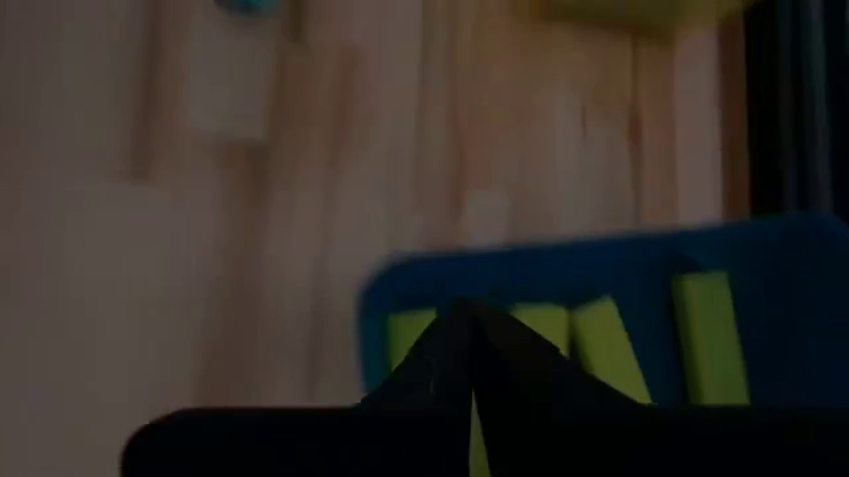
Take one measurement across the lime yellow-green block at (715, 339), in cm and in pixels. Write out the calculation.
Actual size ~ 2.5 cm
Endpoints: (681, 344), (737, 336)
Size in pixels = sqrt((737 - 681)**2 + (344 - 336)**2) = 57 px
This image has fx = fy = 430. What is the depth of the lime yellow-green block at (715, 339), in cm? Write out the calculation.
Distance = focal length * actual size / size in pixels = 430 * 2.5 / 57 = 18.9 cm
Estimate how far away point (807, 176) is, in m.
0.210
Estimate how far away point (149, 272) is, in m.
0.194
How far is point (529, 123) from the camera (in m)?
0.217
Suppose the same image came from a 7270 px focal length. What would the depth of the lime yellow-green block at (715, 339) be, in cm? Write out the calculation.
Distance = focal length * actual size / size in pixels = 7270 * 2.5 / 57 = 318.9 cm
